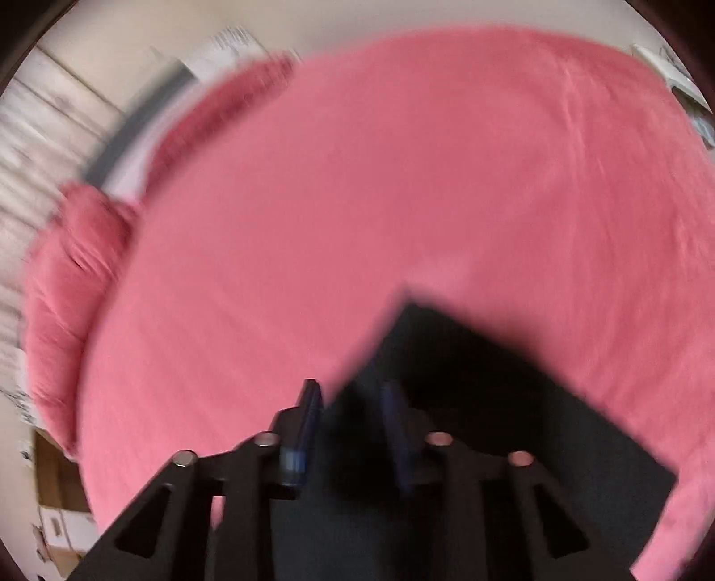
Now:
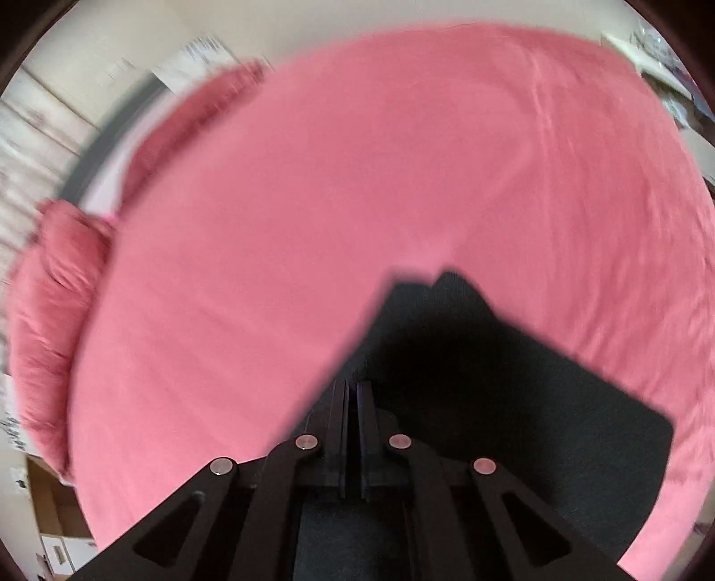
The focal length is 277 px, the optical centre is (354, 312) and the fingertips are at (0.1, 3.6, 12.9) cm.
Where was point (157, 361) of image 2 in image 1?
[170, 353]
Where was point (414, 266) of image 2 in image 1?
[427, 283]
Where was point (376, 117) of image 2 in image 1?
[403, 123]
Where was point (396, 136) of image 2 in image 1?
[423, 146]
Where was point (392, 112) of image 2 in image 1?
[419, 118]
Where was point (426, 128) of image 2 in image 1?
[453, 138]
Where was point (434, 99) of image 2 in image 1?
[462, 106]
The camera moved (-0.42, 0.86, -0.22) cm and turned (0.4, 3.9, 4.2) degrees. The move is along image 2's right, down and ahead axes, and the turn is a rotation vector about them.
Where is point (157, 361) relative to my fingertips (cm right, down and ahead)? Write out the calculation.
In image 1: (170, 353)
Lens distortion: too large to triangulate
Depth ≈ 25.0 cm
Right of the camera ≈ -22.2 cm
Down from the camera ≈ 5.5 cm
From the fingertips = (right, down, depth) − fingertips = (-22.2, 5.5, 25.0) − (0.1, 3.6, 12.9) = (-22.3, 1.9, 12.1) cm
If I closed now, would that point be between the fingertips? no
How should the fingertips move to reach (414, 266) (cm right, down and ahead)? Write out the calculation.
In image 1: (427, 283)
Lens distortion: small
Without the rotation = (427, 283) rotated by (-0.4, -3.9, -4.2) degrees = (405, 281)
Disparity in y = 281 − 266 = 15 px
Pixels from centre = 281 − 312 = -31 px
Depth = (focal length × move down − pixels from centre × move ahead) / disparity = (277 × 0.86 − (-31) × (-0.22)) / 15 = (238.22 − 6.82) / 15 = 231.4 / 15 = 15.4 cm
Right of the camera = (x − centre x) × depth / focal length = (414 − 354) × 15.4 / 277 = 3.3 cm
Down from the camera = (y − centre y) × depth / focal length = (266 − 312) × 15.4 / 277 = -2.6 cm
From the fingertips = (right, down, depth) − fingertips = (3.3, -2.6, 15.4) − (0.1, 3.6, 12.9) = (3.2, -6.2, 2.5) cm
If I closed now, would that point be between the fingertips? no
